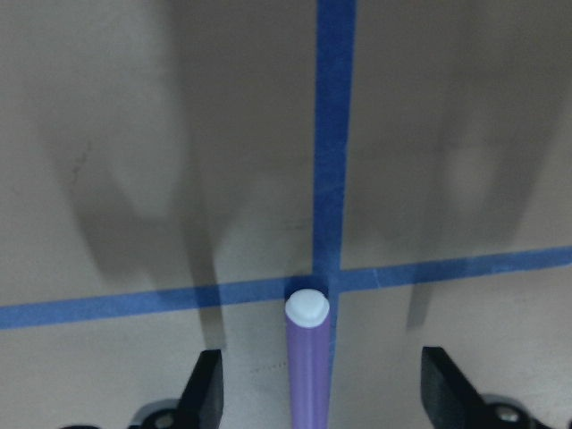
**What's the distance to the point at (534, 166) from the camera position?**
138 mm

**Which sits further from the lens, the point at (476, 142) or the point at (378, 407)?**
the point at (378, 407)

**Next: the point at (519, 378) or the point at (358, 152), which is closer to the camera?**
the point at (358, 152)

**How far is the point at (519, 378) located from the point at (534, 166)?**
124 mm

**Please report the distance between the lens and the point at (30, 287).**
132 mm

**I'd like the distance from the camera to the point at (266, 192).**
127 mm

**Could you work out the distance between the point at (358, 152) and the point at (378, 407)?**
136 mm

